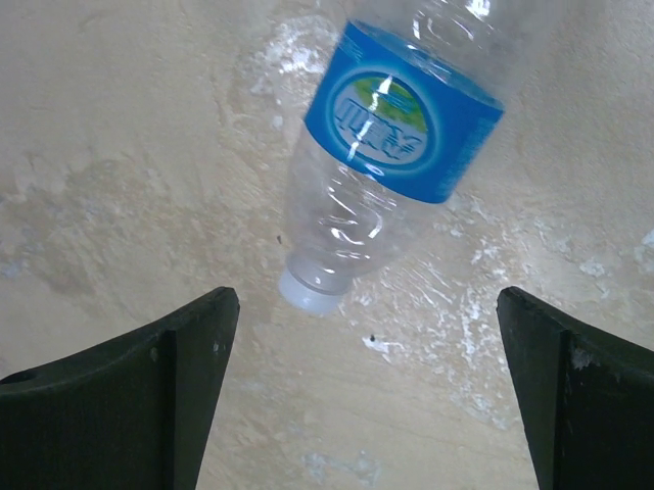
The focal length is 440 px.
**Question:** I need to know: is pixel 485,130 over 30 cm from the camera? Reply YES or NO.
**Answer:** NO.

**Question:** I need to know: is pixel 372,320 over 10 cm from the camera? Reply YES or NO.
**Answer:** YES.

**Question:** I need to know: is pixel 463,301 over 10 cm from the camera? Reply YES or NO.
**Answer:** YES.

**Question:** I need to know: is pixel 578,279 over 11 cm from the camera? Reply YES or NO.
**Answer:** YES.

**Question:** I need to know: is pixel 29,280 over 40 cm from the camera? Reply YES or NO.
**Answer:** NO.

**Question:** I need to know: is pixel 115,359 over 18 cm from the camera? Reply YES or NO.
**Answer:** NO.

